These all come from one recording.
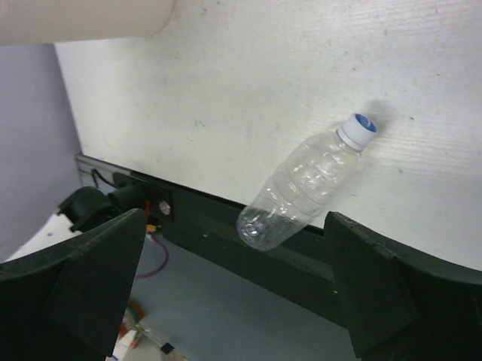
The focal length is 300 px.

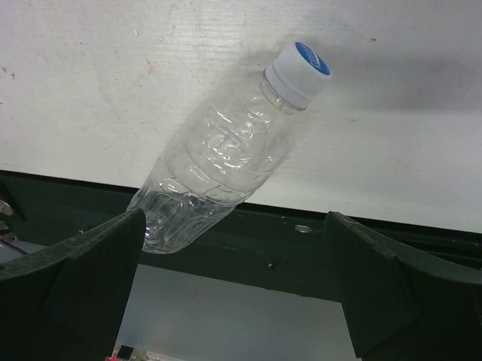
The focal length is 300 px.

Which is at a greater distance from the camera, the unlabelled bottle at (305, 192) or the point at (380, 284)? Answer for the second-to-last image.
The unlabelled bottle at (305, 192) is further.
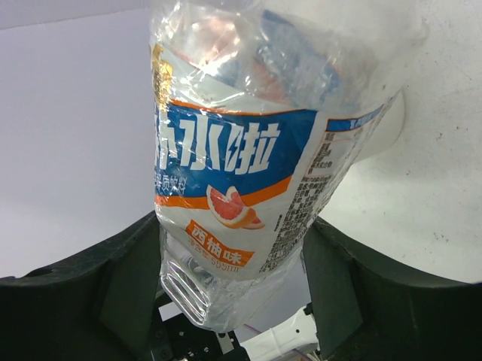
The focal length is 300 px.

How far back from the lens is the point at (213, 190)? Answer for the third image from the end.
Approximately 48.3 cm.
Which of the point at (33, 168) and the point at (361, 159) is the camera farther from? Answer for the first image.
The more distant is the point at (33, 168).
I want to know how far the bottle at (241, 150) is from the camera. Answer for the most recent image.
Around 7.7 cm.
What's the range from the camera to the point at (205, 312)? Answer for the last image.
14.1 cm.
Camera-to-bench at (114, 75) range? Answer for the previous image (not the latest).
About 22.4 cm from the camera.
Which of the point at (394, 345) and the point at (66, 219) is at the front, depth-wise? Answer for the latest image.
The point at (394, 345).
